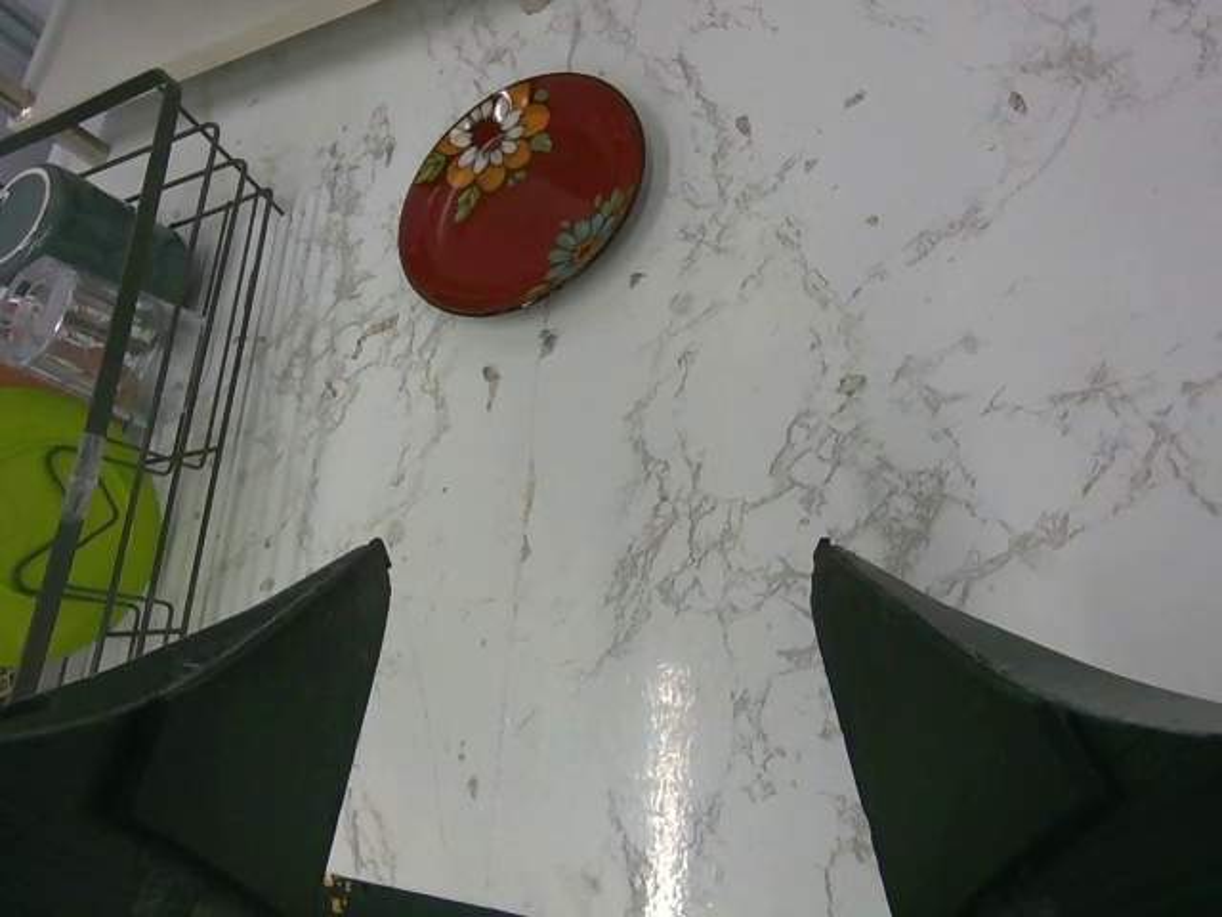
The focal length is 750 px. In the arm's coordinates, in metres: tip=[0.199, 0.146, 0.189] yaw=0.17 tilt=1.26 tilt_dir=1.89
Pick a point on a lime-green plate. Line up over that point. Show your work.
Lime-green plate: pixel (41, 421)
Where the gripper would land: (788, 651)
Gap right in the picture ≈ -0.383 m
Gap up in the picture ≈ 0.135 m
Picture right, in the arm's axes = (cos(yaw), sin(yaw)) = (cos(0.17), sin(0.17)) = (0.986, 0.169)
Picture up, in the arm's axes = (-sin(yaw), cos(yaw)) = (-0.169, 0.986)
Move = gap right × picture right + gap up × picture up = -0.383 × (0.986, 0.169) + 0.135 × (-0.169, 0.986) = (-0.400, 0.068) m
Goal = tip + move = (0.199, 0.146) + (-0.400, 0.068) = (-0.201, 0.214) m
Length of the move = √((-0.400)² + 0.068²) = 0.406 m
Lined up to begin with (within 0.02 m)? 0.406 ≥ 0.02, so no
